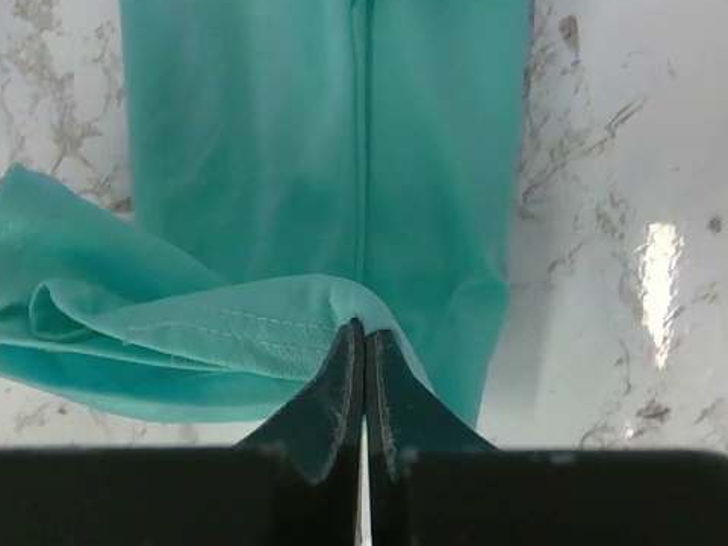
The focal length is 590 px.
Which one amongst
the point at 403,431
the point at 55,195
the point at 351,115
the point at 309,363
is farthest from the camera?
the point at 351,115

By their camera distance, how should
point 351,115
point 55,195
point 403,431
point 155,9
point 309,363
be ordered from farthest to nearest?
point 155,9
point 351,115
point 55,195
point 309,363
point 403,431

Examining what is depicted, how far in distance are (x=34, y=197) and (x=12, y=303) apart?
3.4 centimetres

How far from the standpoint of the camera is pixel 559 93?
0.779ft

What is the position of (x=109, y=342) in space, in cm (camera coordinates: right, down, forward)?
(-8.1, 2.2, 19.0)

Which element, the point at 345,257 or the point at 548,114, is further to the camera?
the point at 345,257

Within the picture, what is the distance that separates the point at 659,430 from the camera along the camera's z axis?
9.96 inches

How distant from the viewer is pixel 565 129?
24.0 centimetres

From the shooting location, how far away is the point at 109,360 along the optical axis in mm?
200

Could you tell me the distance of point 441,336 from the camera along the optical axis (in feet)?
0.86

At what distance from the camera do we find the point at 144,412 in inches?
8.19

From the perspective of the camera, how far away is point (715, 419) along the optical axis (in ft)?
0.80

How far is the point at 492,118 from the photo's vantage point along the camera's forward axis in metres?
0.24

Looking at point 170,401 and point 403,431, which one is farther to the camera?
point 170,401

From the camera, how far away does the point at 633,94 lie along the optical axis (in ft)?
0.75

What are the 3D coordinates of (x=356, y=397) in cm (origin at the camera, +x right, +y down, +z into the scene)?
(-0.1, 2.1, 9.9)

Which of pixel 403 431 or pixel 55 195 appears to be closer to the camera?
pixel 403 431

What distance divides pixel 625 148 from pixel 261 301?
16.1cm

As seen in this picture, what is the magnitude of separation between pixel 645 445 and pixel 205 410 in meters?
0.19

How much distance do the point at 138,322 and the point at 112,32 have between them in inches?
7.92

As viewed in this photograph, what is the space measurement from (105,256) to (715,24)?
231mm

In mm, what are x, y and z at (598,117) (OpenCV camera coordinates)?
(95, -63, 234)

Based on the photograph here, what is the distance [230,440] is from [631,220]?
0.24m
